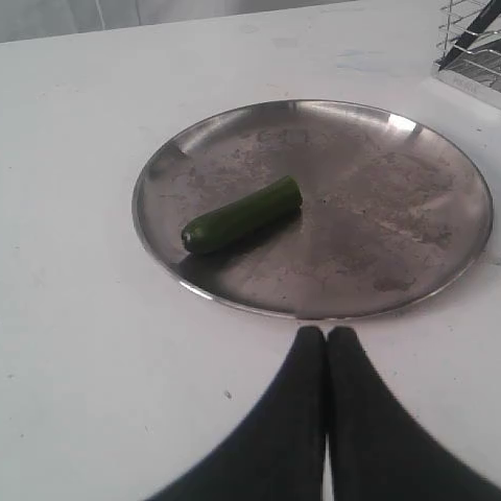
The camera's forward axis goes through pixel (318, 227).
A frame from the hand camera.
Prompt: What are the coordinates, in millimeters, of the vegetable in a camera-centered frame with axes x forward, y left, z up?
Response: (344, 50, 9)

